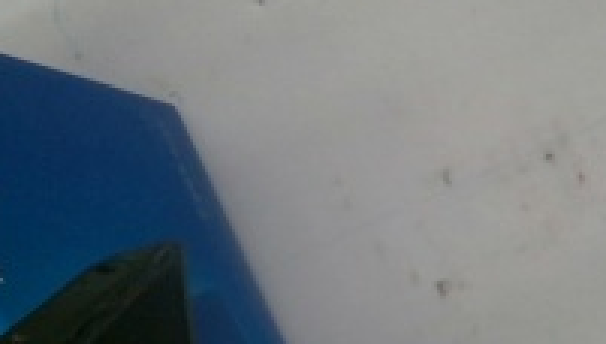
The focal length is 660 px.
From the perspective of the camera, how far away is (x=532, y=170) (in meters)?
0.284

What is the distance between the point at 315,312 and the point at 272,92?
4.15 inches

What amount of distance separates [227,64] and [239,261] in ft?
0.302

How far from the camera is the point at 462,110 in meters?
0.293

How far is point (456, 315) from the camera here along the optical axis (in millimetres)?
293

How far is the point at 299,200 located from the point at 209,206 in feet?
0.134

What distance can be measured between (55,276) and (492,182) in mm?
185

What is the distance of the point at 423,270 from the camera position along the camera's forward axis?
0.297 metres

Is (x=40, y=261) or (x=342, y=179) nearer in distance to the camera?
(x=40, y=261)

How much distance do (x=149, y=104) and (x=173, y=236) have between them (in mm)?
69

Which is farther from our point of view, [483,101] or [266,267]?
[266,267]

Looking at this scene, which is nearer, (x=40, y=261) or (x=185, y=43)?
(x=40, y=261)

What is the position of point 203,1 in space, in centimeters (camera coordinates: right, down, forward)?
(-4.5, -7.9, 32.6)

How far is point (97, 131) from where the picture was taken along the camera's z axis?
0.247 meters

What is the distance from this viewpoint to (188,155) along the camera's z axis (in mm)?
314

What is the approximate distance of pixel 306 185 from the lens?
0.312 metres

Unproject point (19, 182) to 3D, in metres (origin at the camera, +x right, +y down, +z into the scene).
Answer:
(-0.074, 0.003, 0.190)

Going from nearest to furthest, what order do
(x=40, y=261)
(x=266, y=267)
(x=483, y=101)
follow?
(x=40, y=261) < (x=483, y=101) < (x=266, y=267)

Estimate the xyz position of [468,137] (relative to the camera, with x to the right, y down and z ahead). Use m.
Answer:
(0.075, -0.016, 0.292)

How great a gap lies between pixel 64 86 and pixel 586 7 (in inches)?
8.33

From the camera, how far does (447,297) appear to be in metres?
0.294

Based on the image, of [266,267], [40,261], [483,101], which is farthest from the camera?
[266,267]

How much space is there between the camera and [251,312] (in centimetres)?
29.2
